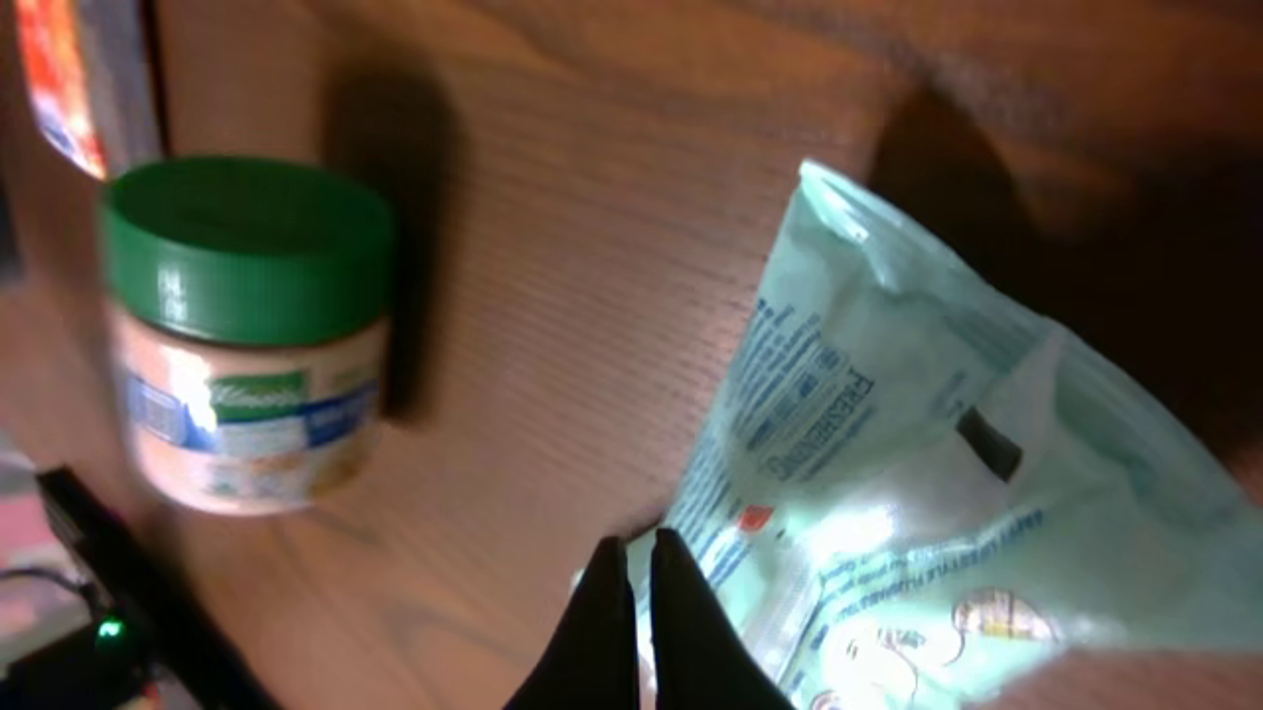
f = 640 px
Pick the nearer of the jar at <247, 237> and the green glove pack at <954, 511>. the green glove pack
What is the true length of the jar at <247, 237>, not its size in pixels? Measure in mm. 98 millimeters
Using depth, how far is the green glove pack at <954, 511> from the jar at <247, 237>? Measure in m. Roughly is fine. 0.16 meters
